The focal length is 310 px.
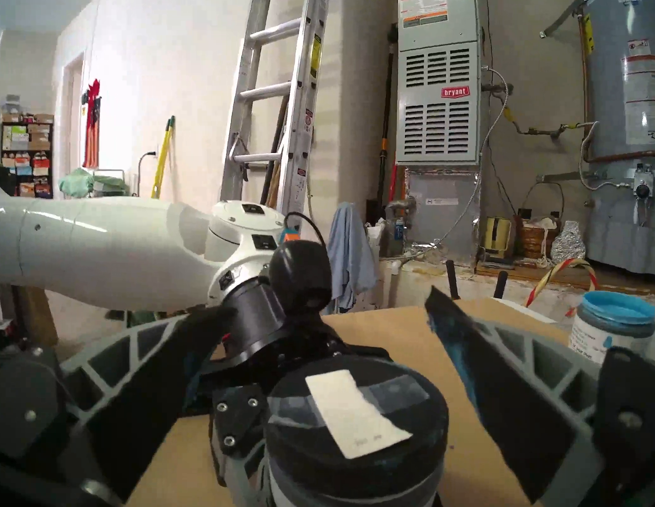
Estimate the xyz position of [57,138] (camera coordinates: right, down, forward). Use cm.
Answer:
(-361.4, -148.0, 341.9)

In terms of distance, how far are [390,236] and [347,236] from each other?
0.46m

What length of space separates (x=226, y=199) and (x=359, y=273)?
0.71 metres

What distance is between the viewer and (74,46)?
2966mm

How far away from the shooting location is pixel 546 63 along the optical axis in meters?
1.49

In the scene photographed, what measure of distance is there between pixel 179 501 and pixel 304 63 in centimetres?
136.8

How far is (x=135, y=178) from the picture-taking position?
243.4cm

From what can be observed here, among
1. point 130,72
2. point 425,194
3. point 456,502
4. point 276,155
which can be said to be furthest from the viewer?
point 130,72

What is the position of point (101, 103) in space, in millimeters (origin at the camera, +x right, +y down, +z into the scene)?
(-2276, -1475, 2653)

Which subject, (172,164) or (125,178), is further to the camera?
(125,178)

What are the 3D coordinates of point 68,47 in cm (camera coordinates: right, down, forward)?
(-341.5, -264.4, 308.3)

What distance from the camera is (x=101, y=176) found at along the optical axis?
2.33m

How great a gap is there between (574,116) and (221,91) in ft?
6.93

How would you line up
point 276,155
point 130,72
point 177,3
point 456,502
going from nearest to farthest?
point 456,502, point 276,155, point 177,3, point 130,72

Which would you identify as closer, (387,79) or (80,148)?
(387,79)

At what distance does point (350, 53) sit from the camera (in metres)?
1.41

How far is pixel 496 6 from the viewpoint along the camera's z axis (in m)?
1.56

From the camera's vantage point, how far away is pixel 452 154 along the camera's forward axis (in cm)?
122.8

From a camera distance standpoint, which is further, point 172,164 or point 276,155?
point 172,164

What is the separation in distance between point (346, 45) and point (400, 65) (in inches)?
12.32

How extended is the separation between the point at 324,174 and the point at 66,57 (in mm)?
4363

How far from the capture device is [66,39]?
3.13 metres

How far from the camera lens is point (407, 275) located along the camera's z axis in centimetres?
136.9
